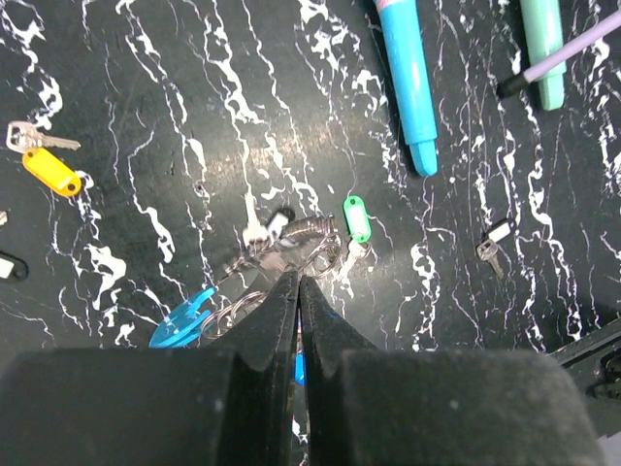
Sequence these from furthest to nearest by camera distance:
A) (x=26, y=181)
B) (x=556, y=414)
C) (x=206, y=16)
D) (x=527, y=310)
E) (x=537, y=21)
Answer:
(x=527, y=310) > (x=537, y=21) > (x=206, y=16) > (x=26, y=181) > (x=556, y=414)

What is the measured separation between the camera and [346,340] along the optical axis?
8.4 centimetres

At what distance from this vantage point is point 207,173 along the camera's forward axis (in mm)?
354

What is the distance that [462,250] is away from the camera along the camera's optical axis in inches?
17.07

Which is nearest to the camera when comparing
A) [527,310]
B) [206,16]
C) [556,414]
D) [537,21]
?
[556,414]

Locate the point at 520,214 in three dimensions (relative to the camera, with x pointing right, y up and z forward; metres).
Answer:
(0.259, 0.026, 0.450)

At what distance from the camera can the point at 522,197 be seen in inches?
17.68

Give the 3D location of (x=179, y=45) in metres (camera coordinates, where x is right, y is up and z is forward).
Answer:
(-0.111, 0.171, 0.338)

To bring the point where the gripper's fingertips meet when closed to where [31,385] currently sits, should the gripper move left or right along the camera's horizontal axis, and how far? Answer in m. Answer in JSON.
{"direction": "left", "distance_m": 0.021}

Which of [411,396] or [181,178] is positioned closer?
[411,396]

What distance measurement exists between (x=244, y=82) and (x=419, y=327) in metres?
0.319

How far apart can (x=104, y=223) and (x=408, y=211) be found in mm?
300

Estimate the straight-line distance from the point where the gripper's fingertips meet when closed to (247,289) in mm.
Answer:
227

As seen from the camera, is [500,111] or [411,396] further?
[500,111]

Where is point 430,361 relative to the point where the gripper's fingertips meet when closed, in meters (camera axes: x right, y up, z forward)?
(0.013, 0.007, -0.116)

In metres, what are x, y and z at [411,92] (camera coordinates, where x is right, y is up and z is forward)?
(0.106, 0.140, 0.370)

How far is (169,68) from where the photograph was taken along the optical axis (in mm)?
337

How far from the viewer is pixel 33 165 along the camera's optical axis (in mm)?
311

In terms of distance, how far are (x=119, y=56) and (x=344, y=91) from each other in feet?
0.685

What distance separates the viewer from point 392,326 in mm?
419

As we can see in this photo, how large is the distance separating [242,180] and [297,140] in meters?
0.067

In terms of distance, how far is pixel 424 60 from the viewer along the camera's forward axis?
0.370 m

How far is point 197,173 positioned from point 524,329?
42.8 cm

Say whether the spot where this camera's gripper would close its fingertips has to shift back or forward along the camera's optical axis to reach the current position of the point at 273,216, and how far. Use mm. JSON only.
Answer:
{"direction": "forward", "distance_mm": 224}

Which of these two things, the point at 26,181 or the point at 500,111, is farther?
the point at 500,111

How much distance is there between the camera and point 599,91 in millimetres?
465

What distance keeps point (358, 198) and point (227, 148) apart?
140 millimetres
